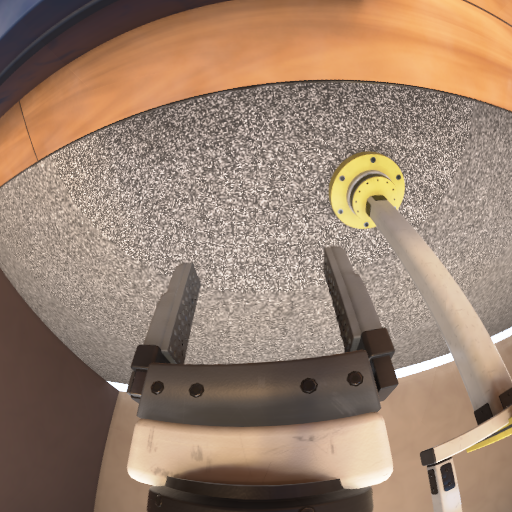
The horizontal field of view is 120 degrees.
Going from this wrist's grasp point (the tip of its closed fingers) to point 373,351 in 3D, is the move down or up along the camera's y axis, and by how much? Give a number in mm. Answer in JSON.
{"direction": "down", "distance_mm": 26}

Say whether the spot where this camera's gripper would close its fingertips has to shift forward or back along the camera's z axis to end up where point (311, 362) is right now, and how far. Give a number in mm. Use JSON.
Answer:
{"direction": "back", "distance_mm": 66}

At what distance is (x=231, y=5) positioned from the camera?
103mm

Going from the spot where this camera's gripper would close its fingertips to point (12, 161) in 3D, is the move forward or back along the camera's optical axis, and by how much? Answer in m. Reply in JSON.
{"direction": "forward", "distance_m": 0.026}

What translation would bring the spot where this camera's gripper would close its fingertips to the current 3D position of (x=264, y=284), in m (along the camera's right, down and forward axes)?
(0.045, 0.152, 1.218)

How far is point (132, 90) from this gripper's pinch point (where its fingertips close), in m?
0.16

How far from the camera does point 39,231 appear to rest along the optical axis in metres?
1.11

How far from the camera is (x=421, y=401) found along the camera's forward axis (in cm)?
205.4

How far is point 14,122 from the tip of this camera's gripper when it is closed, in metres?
0.28

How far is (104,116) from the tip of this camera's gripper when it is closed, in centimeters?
17.2

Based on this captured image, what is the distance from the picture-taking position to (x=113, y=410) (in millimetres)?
2461

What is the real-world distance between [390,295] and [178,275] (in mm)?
1615

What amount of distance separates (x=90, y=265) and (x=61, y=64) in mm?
1472

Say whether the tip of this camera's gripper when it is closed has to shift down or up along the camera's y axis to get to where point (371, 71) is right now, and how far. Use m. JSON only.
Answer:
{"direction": "up", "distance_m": 0.141}

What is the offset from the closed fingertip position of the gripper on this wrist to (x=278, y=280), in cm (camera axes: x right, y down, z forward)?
(12.1, 12.8, 119.9)

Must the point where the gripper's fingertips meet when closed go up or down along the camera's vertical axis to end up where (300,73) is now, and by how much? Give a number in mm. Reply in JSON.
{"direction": "up", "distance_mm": 133}

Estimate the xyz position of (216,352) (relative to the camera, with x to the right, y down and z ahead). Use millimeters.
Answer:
(-314, 766, 1825)

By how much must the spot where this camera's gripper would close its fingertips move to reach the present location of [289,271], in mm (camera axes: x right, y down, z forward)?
(176, 77, 1158)

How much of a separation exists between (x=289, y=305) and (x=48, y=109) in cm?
144.7

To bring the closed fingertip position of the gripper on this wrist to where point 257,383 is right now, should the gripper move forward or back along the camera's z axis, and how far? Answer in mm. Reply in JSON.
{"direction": "back", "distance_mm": 69}
